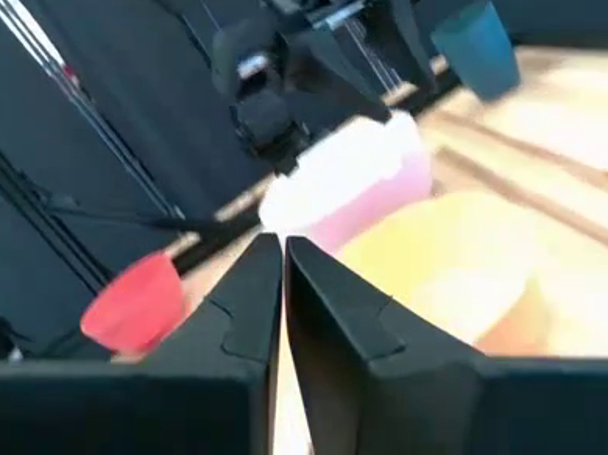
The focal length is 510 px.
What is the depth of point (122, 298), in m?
0.732
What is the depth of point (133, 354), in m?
0.670
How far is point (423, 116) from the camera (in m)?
0.736
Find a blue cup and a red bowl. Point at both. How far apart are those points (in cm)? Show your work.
Blue cup: at (470, 36), depth ≈ 59.5 cm
Red bowl: at (133, 315), depth ≈ 63.5 cm
Offset in the image plane ≈ 52.8 cm
Depth offset = 63.5 - 59.5 = 4.0 cm
Straight-line distance = √(offset in the image plane² + depth offset²) = √(52.8² + 4.0²) = 53.0 cm
